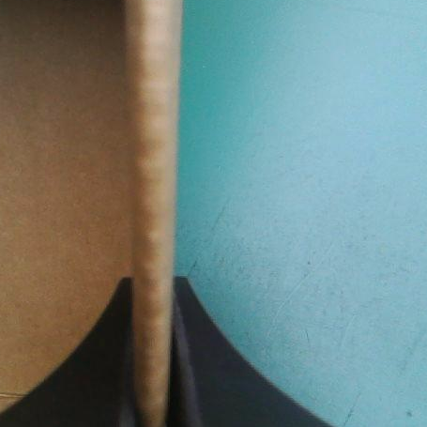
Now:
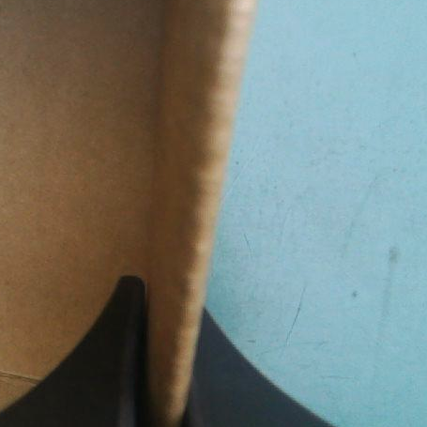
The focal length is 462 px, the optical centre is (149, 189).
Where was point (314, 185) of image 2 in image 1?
[381, 297]
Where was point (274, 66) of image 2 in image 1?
[355, 183]
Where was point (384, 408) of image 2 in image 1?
out of view
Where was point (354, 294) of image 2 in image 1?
[409, 413]
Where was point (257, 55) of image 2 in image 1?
[340, 172]
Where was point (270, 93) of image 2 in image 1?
[348, 206]
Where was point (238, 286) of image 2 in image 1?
[292, 378]
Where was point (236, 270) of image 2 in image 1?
[292, 362]
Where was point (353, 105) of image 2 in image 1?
out of view
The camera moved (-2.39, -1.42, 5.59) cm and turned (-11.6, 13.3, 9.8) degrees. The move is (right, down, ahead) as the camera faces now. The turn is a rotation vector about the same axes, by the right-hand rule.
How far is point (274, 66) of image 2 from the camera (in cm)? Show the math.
In image 1: (355, 183)
Lens distortion: small
With the camera's turn undone = (355, 183) rotated by (11.6, -13.3, -9.8) degrees = (229, 67)
Parallax in x = 229 - 274 = -45 px
Pixels from centre = 229 - 149 = 80 px
Depth = (focal length * move right - pixels from centre * move ahead) / parallax = (462 * (-2.39) - 80 * 5.59) / (-45) = (-1104.18 - 447.2) / (-45) = -1551.38 / (-45) = 34.5 cm
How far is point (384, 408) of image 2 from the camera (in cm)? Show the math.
In image 1: out of view, so can't triangulate
Depth by eye ≈ 29.5 cm
